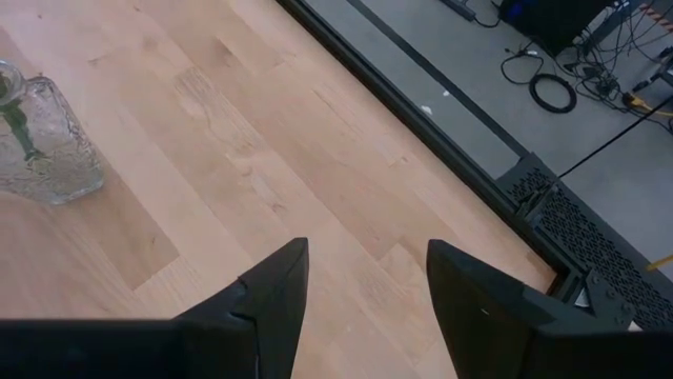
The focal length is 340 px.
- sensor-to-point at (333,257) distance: 0.3 metres
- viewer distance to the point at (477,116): 1.7 metres
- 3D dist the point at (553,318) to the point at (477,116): 1.8 metres
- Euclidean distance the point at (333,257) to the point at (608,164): 2.1 metres
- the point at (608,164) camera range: 1.8 metres
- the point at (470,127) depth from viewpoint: 1.7 metres
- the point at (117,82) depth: 0.4 metres
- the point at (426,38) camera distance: 1.9 metres
